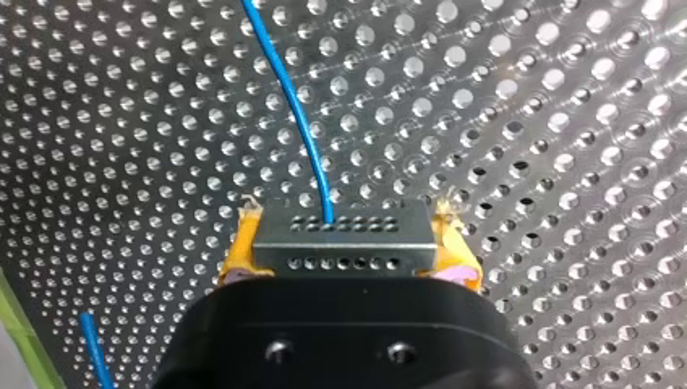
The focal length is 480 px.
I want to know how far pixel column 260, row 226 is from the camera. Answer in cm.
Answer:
11.8 centimeters
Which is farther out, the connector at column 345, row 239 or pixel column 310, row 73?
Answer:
Pixel column 310, row 73
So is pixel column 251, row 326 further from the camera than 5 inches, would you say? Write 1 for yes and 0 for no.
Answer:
0
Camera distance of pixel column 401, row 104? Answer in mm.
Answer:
245 millimeters
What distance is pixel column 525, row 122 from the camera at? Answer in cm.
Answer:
22.9 centimeters
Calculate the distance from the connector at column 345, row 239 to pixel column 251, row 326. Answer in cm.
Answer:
4.0 centimeters
